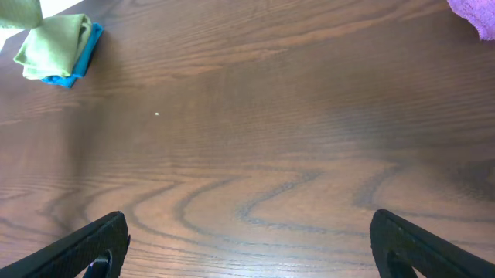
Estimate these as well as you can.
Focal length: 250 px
gripper-frame up/down to the purple cloth at 476,14 (mm; positive means up) = 81
forward gap from the gripper tips along the tool axis to the purple cloth at 476,14 (mm) = 218
the purple cloth at 476,14 lateral offset from the jaws (mm; positive means right) = 238
